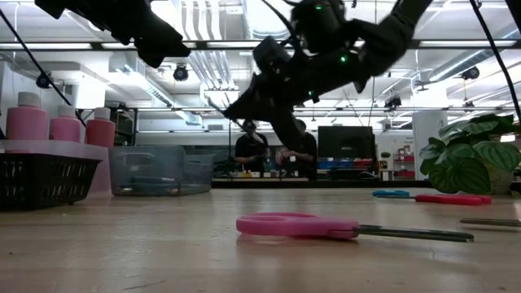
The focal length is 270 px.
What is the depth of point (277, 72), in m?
0.337
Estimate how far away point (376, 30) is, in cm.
35.4
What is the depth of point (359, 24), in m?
0.362
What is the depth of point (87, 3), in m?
0.285
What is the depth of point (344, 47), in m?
0.371
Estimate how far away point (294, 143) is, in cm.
36.6
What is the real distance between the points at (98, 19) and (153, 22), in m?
0.089
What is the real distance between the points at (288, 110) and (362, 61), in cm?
14.4
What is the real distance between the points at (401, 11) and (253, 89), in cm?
24.0
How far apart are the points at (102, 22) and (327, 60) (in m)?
0.303
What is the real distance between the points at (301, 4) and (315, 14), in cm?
2.7
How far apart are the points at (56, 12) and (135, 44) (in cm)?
12.0
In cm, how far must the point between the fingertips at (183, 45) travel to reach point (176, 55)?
2.9
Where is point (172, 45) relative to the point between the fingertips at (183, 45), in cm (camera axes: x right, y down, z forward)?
-2.1, -0.8, 2.1
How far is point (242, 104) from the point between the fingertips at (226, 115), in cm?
3.3
